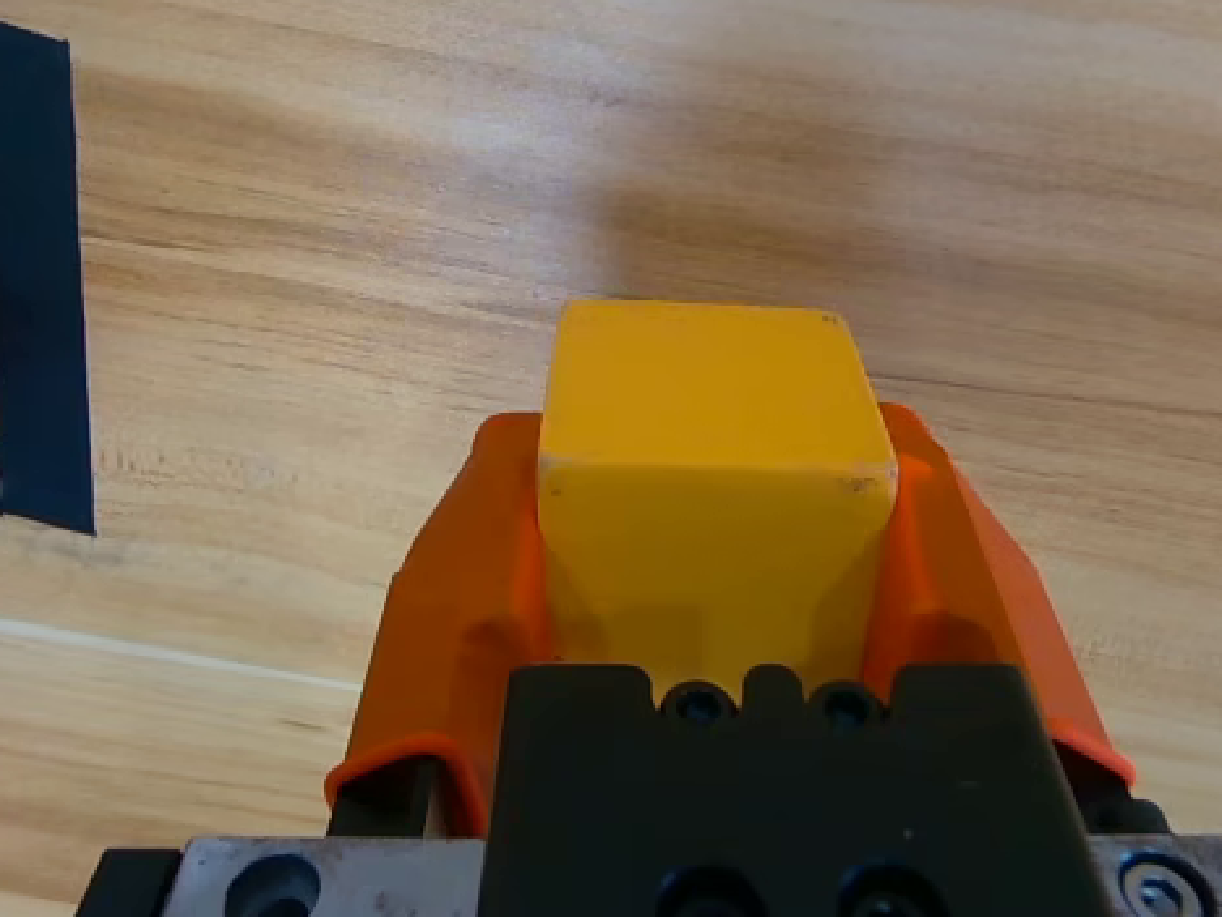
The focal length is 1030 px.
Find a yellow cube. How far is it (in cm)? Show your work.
Location: (716, 453)
Endpoints: (538, 493), (890, 504)
Span in pixels = √((890 − 538)² + (504 − 493)²) = 352 px
Actual span ≈ 3.9 cm
Depth = focal length × actual span / span in pixels = 1030 × 3.9 / 352 = 11.4 cm
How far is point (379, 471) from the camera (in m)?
0.206
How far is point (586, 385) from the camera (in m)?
0.124
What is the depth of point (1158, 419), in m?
0.192
